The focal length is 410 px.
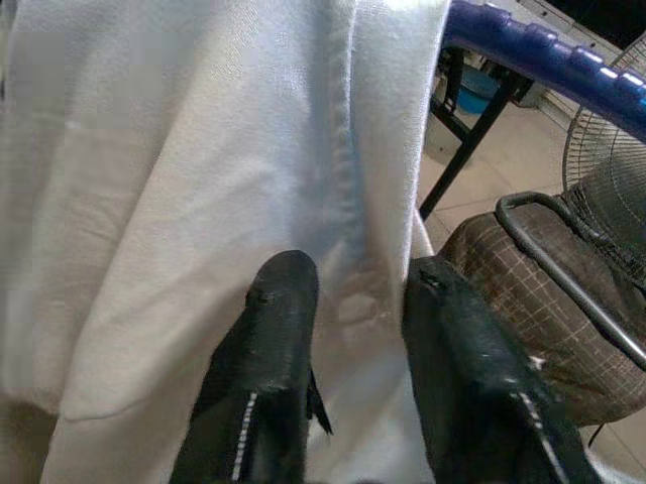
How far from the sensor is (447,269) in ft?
0.292

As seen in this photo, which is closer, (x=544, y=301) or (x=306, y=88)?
(x=306, y=88)

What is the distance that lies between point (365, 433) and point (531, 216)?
0.898m

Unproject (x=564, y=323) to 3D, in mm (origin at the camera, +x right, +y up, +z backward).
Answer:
(429, -144, -734)

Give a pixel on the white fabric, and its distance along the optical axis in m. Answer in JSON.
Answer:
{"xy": [203, 203], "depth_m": 0.103}

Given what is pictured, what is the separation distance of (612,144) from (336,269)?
78.9 centimetres

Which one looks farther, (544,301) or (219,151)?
(544,301)

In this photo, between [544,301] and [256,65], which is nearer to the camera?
[256,65]

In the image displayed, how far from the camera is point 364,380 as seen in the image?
11.8 cm

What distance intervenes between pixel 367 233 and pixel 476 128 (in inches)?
34.01

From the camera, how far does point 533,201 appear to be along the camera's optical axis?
3.106ft

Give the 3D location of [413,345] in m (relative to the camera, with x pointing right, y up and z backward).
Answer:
(0.018, -0.021, -0.085)

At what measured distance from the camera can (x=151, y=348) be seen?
0.389ft

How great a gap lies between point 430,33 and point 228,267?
0.075 meters

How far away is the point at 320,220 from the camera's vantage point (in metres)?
0.112

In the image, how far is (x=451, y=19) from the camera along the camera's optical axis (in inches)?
3.20

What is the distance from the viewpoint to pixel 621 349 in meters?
0.716

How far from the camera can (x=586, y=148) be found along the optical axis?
0.740 metres
